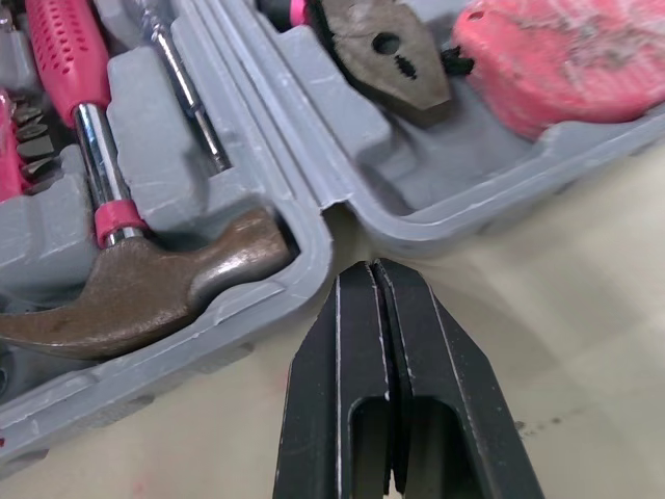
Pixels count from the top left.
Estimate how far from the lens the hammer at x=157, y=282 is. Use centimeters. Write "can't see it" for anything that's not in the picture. 9.1 cm.
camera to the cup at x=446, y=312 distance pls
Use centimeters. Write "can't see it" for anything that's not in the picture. can't see it
